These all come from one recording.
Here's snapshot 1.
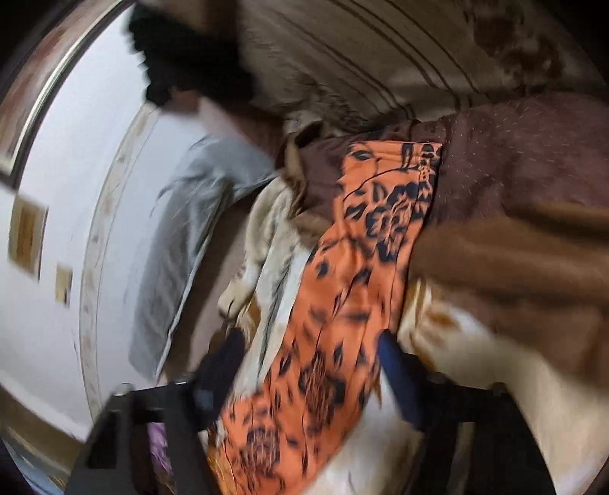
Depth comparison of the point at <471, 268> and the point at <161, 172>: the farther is the point at <161, 172>.
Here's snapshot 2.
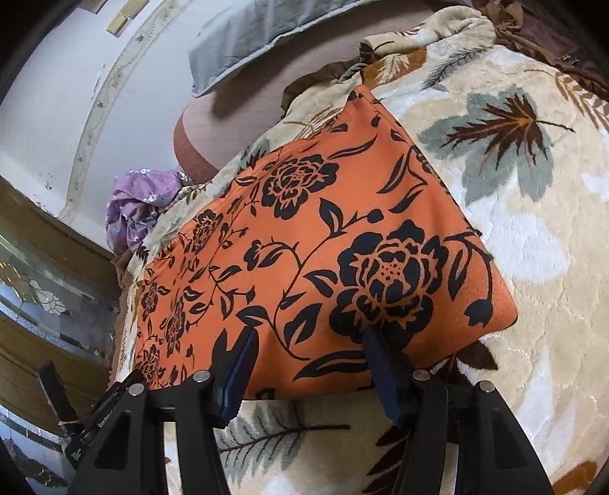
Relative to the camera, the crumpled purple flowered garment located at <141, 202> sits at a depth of 51.2 centimeters.
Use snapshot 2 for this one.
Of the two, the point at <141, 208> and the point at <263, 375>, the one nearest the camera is the point at <263, 375>.
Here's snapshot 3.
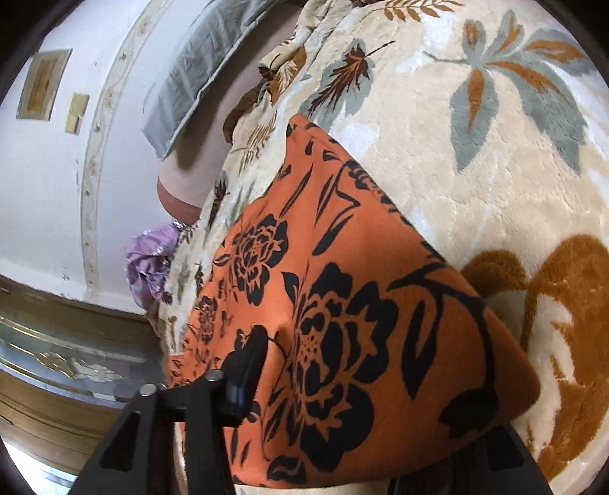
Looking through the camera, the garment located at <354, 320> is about 8.1 centimeters away.
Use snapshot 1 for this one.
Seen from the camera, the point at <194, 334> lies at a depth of 51.2 centimeters.
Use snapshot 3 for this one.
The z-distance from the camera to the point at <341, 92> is 18.9 centimeters.
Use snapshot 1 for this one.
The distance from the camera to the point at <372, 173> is 20.4 centimeters.
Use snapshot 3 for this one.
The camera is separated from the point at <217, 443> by 5.0 centimeters.
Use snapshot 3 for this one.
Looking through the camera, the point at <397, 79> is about 13.2 centimeters away.
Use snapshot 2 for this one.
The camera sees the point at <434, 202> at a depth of 10.9 centimeters.
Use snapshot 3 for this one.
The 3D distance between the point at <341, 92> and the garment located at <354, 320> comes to 22.7 centimeters.
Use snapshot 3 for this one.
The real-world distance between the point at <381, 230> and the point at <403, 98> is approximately 12.4 centimeters.
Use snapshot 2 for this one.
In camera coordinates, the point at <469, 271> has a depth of 8.5 centimeters.
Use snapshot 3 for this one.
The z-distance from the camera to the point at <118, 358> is 88.6 centimeters.
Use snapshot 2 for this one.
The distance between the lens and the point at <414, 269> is 10.8 centimeters.
